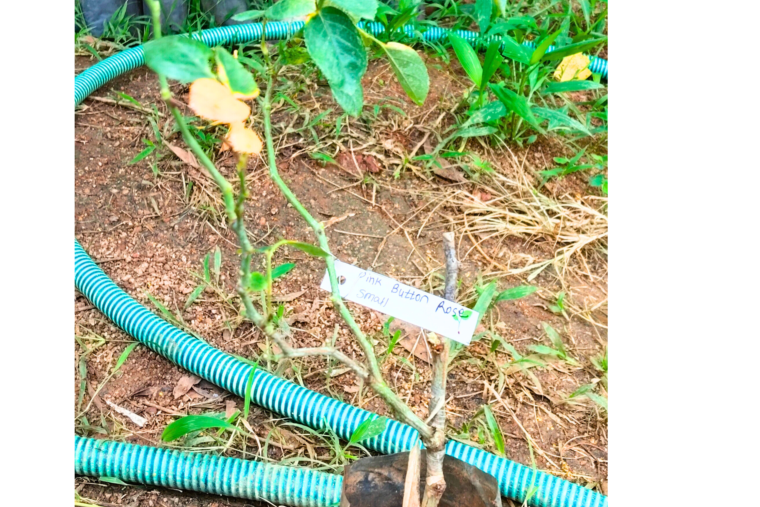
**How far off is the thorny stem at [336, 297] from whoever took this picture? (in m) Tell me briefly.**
Estimated at 0.99 metres.

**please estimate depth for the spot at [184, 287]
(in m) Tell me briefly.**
Roughly 1.54 metres from the viewpoint.

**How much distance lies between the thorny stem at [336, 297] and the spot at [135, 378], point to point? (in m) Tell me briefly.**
Roughly 0.51 metres in a straight line.

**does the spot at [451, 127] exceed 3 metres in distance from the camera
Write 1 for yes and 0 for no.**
0

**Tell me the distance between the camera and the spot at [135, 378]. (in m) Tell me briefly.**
I'd say 1.43 metres.

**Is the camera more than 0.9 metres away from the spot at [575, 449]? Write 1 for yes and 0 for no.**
1

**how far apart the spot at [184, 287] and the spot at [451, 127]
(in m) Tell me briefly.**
roughly 0.47 metres

